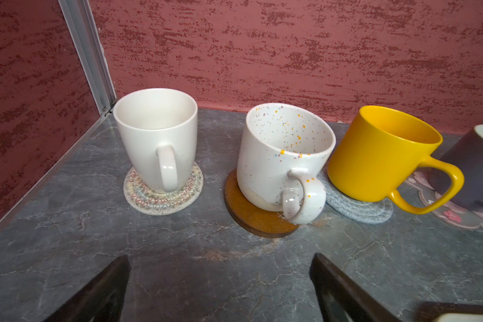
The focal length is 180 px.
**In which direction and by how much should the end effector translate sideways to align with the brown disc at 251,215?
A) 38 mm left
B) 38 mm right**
B)

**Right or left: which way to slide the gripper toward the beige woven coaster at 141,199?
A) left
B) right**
A)

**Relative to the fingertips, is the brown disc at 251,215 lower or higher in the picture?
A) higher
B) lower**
A)

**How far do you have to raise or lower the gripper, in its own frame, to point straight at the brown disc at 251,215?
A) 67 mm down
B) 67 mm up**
A)

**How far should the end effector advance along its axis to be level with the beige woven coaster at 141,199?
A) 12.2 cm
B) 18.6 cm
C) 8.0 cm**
A)

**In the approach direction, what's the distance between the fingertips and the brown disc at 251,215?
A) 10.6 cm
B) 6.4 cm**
A)

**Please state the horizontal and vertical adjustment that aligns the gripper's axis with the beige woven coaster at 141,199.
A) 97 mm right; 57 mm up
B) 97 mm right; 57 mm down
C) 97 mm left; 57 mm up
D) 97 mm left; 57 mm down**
D)

